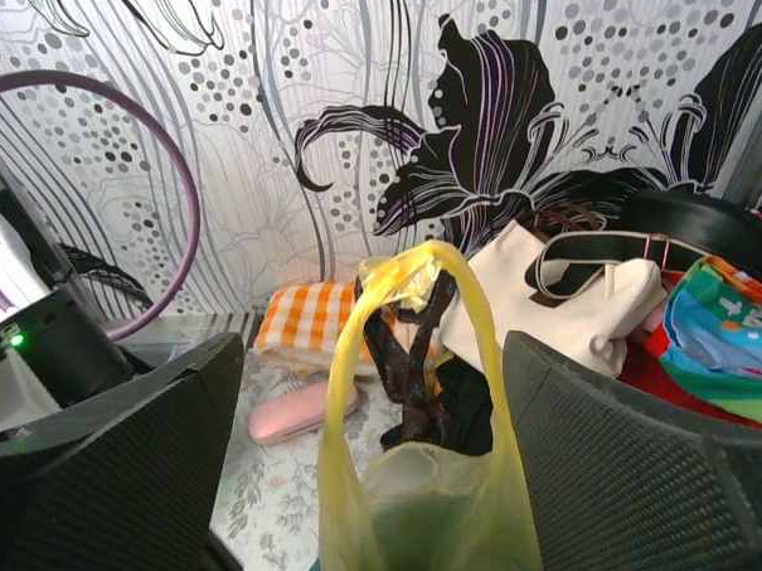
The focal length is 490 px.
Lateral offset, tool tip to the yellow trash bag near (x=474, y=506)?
Right: 0.061 m.
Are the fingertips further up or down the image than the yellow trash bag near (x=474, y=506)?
Up.
